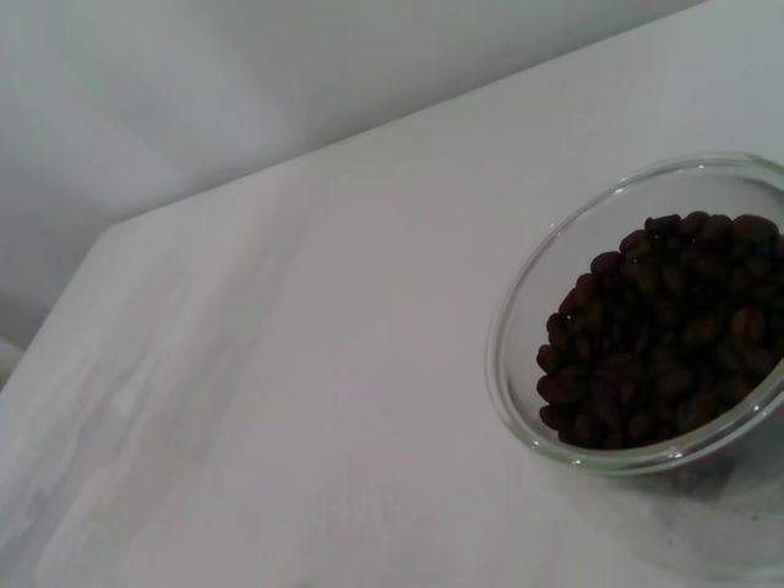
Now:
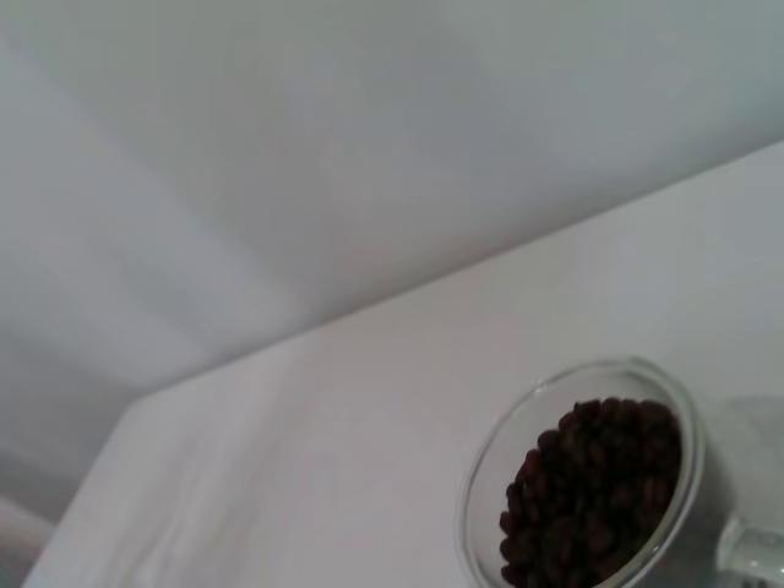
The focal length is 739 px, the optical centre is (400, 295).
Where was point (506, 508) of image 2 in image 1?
[547, 342]
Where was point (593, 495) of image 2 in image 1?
[661, 330]
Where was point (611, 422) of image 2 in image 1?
[696, 240]
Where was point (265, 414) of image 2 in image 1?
[250, 244]
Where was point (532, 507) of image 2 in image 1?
[581, 341]
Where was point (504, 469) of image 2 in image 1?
[547, 296]
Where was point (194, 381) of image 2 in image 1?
[173, 208]
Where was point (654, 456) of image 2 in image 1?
[748, 285]
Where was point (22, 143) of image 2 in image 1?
out of view
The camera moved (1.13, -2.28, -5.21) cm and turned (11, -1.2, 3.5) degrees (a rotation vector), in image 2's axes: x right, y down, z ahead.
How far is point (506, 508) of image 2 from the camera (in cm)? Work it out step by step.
Match in image 1: (547, 342)
Lens distortion: small
Corrected for the turn = (547, 342) rotated by (-11, 1.2, -3.5) degrees = (575, 478)
Disparity in x = 575 - 506 = 69 px
Pixels from centre = 575 - 400 = 175 px
Depth = (focal length · move right - pixels from centre · move ahead) / disparity = (739 · 1.13 - 175 · (-5.21)) / 69 = (835.07 - (-911.75)) / 69 = 1746.82 / 69 = 25.3 cm
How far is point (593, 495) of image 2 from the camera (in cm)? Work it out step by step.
Match in image 1: (661, 330)
Lens distortion: small
Corrected for the turn = (661, 330) rotated by (-11, 1.2, -3.5) degrees = (692, 459)
Disparity in x = 692 - 593 = 99 px
Pixels from centre = 692 - 400 = 292 px
Depth = (focal length · move right - pixels from centre · move ahead) / disparity = (739 · 1.13 - 292 · (-5.21)) / 99 = (835.07 - (-1521.32)) / 99 = 2356.39 / 99 = 23.8 cm
